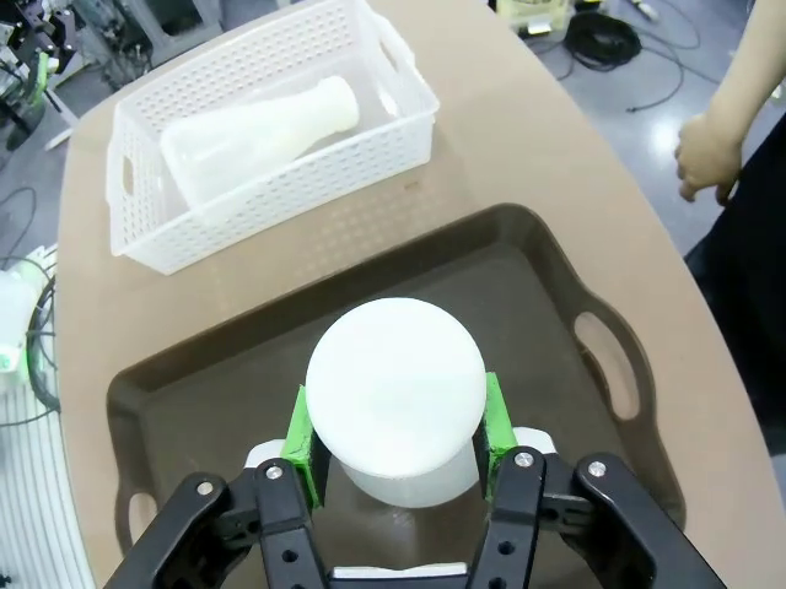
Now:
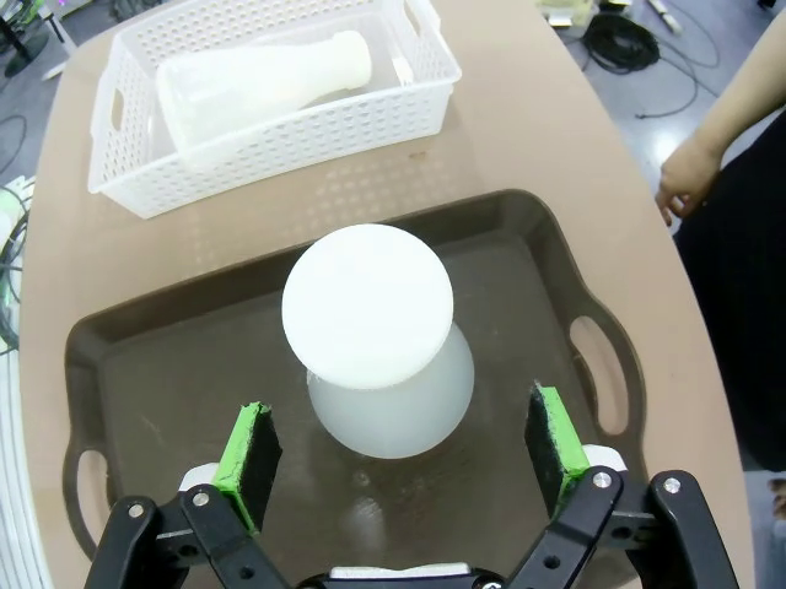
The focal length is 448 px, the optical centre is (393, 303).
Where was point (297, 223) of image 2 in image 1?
[309, 262]
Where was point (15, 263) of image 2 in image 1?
[45, 328]
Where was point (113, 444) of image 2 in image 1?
[160, 484]
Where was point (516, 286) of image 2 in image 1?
[518, 293]
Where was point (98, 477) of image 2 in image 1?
[149, 518]
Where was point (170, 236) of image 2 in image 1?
[193, 288]
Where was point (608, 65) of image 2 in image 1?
[593, 64]
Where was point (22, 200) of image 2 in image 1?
[45, 269]
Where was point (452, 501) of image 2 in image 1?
[483, 501]
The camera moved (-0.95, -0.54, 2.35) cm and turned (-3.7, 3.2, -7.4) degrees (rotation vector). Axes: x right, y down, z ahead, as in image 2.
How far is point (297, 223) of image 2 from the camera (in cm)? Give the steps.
In image 1: (309, 262)
Lens distortion: small
With the camera's turn undone = (309, 262) rotated by (3.7, -3.2, 7.4) degrees = (290, 220)
Shift in x = 290 − 297 = -7 px, too small to triangulate
Depth ≈ 33.6 cm
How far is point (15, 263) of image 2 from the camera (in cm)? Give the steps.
In image 1: (45, 328)
Lens distortion: too large to triangulate
Depth ≈ 50.0 cm
